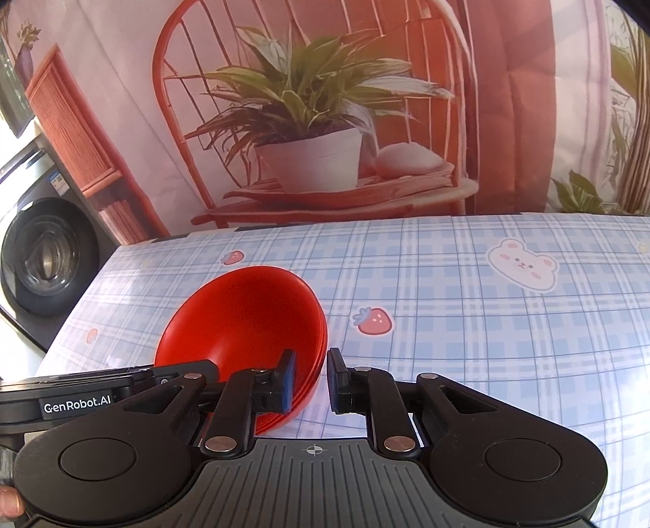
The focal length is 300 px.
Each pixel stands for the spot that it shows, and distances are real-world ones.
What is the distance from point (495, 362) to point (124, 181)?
60.5cm

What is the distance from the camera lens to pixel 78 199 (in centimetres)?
101.8

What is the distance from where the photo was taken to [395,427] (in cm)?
6.2

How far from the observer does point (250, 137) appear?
1.223ft

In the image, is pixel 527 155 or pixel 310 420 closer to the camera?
pixel 310 420

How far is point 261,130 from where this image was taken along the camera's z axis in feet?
1.18

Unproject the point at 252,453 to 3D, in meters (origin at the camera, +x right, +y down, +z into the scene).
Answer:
(-0.012, 0.035, 0.055)

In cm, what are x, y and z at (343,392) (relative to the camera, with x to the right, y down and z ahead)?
(1.0, 3.6, 9.4)

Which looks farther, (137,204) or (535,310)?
(137,204)

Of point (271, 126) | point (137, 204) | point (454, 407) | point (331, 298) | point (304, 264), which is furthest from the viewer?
point (137, 204)

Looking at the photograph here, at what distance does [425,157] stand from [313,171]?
15.1cm

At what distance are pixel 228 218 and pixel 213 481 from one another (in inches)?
19.45

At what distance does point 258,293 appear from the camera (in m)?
0.19

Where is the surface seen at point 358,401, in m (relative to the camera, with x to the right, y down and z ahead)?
(0.015, 0.038, 0.092)

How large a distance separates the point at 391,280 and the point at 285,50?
0.28 m

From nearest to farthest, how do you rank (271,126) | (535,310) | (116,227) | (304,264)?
(535,310) < (304,264) < (271,126) < (116,227)

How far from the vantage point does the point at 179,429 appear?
0.201 feet

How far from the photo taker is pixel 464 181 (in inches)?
14.25

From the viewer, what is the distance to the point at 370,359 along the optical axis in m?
0.21

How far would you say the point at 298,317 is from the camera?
0.17 metres

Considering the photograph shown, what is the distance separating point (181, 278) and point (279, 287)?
216 millimetres

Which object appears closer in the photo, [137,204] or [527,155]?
[527,155]

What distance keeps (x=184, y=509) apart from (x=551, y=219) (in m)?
0.35
